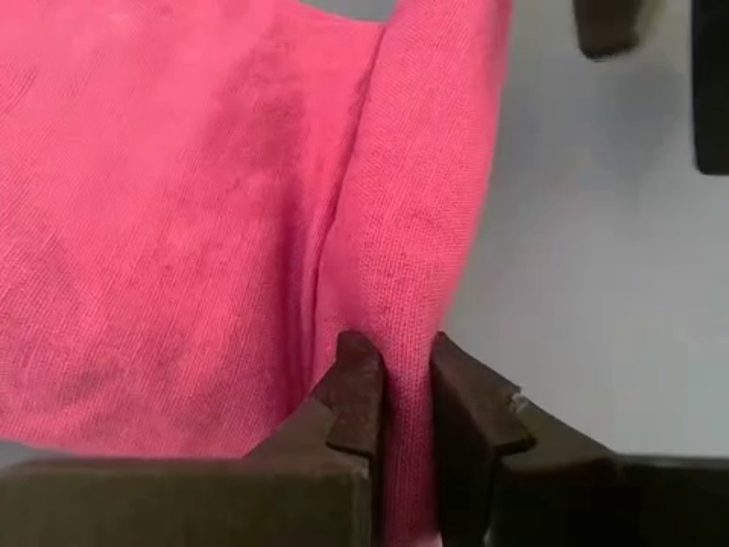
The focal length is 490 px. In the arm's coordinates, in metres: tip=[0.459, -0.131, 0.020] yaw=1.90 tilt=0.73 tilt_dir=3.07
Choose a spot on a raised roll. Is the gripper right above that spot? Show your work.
Raised roll: at (427, 181)
Spot straight below the gripper: (368, 376)
Offset right in the image ≈ 0.000 m
Offset up in the image ≈ 0.036 m
Image right, in the arm's axes = (cos(yaw), sin(yaw)) = (cos(1.90), sin(1.90)) = (-0.323, 0.946)
Image up, in the arm's axes = (-sin(yaw), cos(yaw)) = (-0.946, -0.323)
Move = offset right * image right + offset up * image up = 0.000 * (-0.323, 0.946) + 0.036 * (-0.946, -0.323) = (-0.034, -0.012) m
Target = tip + move = (0.459, -0.131) + (-0.034, -0.012) = (0.425, -0.143) m
Length of the move = sqrt((-0.034)^2 + (-0.012)^2) = 0.036 m
Lined up (within 0.02 m)? 0.036 >= 0.02, so no
